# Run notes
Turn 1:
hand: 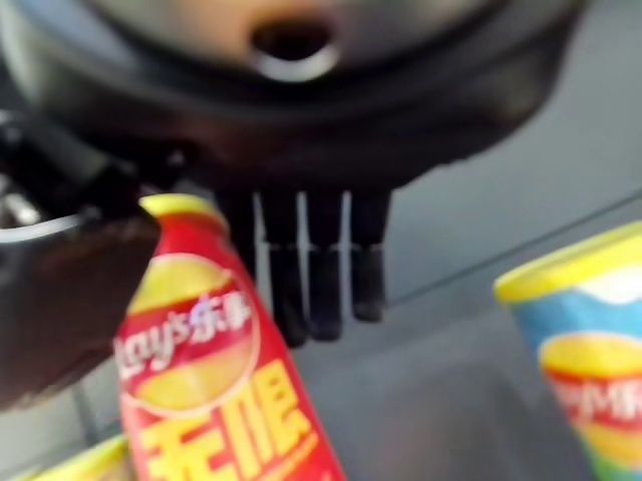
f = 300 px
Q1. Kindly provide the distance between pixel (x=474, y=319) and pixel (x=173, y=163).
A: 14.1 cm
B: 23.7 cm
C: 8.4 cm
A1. B

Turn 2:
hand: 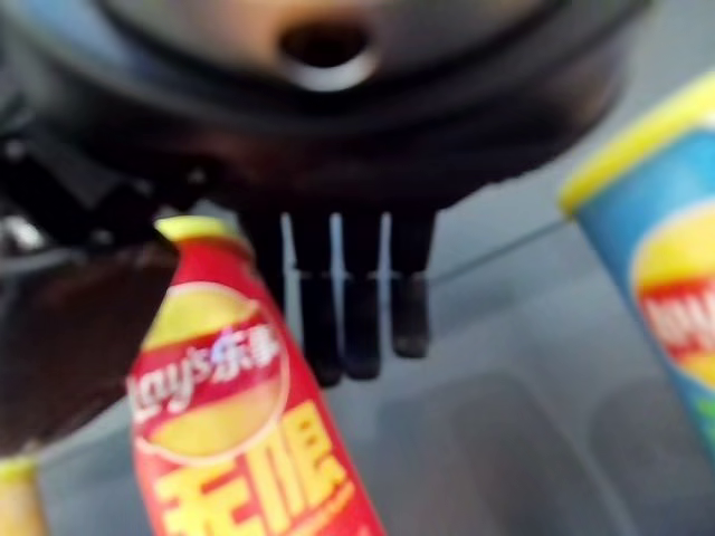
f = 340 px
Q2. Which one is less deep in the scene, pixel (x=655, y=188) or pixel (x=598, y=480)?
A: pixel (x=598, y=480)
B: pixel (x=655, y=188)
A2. B

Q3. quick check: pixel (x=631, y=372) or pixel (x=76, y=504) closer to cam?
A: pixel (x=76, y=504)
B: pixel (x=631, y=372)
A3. B

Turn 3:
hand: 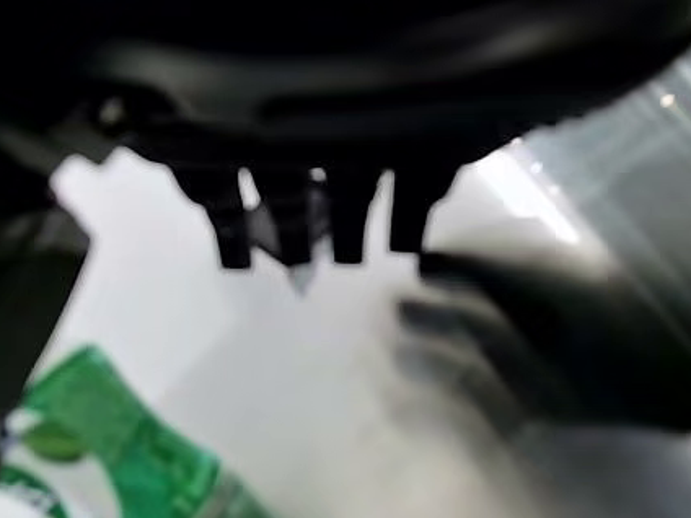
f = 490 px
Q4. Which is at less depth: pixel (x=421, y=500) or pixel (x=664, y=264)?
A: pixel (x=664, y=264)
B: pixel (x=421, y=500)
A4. B

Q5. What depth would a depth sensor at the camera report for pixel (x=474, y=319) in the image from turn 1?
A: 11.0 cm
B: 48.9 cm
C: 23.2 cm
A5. C

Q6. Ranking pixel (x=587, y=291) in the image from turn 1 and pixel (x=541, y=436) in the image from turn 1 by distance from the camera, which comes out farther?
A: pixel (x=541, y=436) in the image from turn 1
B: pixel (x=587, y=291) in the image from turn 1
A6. A

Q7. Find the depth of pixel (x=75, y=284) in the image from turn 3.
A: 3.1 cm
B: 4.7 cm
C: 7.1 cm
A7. C

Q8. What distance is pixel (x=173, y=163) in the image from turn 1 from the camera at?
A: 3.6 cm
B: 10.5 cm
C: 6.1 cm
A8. C

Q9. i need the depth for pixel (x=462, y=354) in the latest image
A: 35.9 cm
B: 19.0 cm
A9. B

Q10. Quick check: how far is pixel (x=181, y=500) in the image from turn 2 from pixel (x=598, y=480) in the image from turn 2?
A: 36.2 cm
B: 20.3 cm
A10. B

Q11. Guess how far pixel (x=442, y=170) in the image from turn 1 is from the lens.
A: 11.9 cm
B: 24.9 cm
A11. B

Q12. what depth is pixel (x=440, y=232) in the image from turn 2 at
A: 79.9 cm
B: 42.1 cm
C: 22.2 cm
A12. C

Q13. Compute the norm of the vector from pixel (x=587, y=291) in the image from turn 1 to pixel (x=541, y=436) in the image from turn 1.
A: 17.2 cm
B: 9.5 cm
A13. A

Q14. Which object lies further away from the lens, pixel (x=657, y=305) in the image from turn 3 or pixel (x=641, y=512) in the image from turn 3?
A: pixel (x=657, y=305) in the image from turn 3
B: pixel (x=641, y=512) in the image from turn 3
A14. A

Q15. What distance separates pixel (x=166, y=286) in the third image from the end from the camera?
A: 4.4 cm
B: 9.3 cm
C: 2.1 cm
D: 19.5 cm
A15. B

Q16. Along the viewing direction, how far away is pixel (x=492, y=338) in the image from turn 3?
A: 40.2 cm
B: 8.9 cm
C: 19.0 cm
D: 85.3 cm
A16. C

